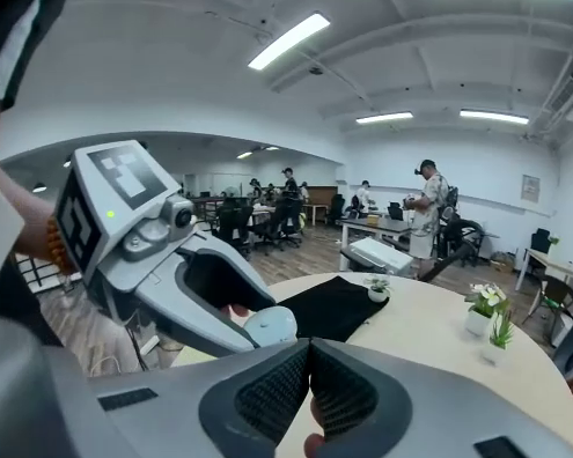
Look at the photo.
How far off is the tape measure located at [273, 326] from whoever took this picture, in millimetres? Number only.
133

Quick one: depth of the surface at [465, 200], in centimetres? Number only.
292.6

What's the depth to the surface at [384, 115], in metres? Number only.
2.970

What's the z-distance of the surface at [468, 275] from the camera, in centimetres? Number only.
203.2

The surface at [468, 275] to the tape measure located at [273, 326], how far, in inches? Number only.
148.2

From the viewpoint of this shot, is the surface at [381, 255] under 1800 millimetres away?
yes

